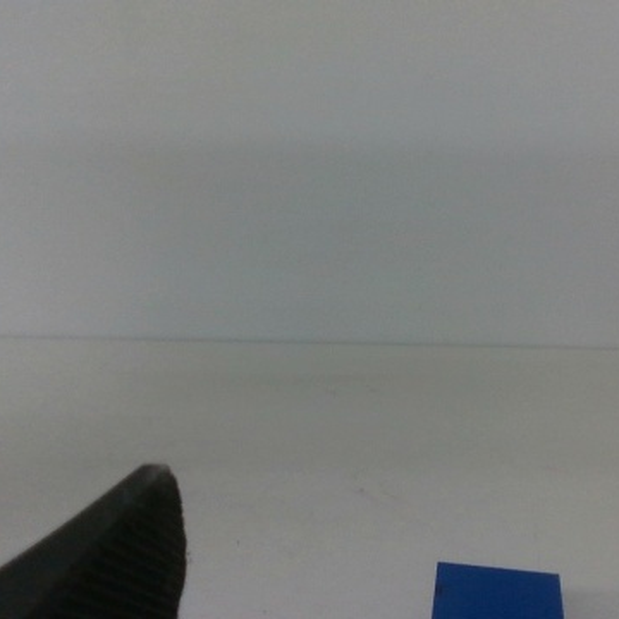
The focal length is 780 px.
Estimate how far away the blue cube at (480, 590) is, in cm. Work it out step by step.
True size ≈ 5.2 cm
Edges: (435, 590), (561, 590)
Size in pixels = 561 - 435 = 126 px
Distance = focal length × true size / size in pixels = 780 × 5.2 / 126 = 32.2 cm
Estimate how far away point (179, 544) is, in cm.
11.5
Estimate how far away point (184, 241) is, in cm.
64.6
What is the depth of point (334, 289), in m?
0.65
